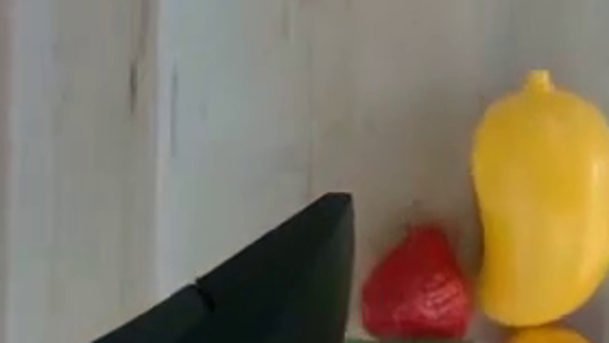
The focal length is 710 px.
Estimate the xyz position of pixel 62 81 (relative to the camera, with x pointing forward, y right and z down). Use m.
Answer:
(0.227, -0.070, -0.027)

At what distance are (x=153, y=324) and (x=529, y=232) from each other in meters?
0.13

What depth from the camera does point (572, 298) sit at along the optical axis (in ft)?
0.60

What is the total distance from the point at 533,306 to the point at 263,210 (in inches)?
3.30

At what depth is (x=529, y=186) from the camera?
6.97 inches

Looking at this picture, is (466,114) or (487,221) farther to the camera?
(466,114)

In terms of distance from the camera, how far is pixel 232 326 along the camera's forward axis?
0.07 m

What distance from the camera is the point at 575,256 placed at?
17.8 centimetres

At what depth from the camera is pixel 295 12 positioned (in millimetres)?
216

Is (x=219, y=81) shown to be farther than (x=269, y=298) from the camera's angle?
Yes

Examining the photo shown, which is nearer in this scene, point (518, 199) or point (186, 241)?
point (518, 199)

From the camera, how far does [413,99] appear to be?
21.1 centimetres

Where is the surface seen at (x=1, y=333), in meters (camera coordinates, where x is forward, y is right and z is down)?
(0.233, -0.086, 0.046)

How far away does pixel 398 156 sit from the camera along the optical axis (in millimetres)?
213

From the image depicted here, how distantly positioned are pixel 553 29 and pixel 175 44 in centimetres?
11.4

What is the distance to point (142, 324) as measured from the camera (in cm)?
7.2

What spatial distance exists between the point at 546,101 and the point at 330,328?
0.359 feet
